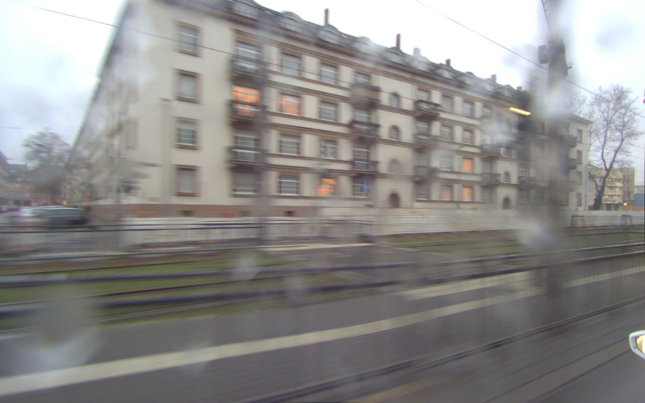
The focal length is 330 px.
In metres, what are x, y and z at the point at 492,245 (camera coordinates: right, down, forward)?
(6.93, 1.64, 13.69)

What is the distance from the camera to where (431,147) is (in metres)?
35.0

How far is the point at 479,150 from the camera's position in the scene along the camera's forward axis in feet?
129

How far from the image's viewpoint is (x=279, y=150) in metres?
26.7

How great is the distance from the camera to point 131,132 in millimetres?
23563

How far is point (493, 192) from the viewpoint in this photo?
40.6m

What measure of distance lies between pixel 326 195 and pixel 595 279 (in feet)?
80.1

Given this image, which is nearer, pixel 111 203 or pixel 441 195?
pixel 111 203

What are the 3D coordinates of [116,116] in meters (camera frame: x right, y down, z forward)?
(-17.62, -7.12, 27.95)

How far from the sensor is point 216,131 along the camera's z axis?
2397 centimetres

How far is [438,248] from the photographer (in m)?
12.3

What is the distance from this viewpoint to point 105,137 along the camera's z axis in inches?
1324

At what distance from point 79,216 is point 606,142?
72453mm

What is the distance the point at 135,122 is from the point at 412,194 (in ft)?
81.9

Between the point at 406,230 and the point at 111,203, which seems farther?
the point at 111,203

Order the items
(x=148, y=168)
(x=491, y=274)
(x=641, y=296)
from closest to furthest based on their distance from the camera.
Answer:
(x=641, y=296) → (x=491, y=274) → (x=148, y=168)

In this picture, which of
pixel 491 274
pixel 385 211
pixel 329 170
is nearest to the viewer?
pixel 491 274

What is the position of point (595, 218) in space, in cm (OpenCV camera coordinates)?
(2521, 126, 3079)

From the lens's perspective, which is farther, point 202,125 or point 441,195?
point 441,195

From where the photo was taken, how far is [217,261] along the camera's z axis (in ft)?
29.6

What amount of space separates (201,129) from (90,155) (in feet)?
122

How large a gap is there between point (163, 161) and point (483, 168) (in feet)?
115

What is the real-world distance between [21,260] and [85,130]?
59.0m
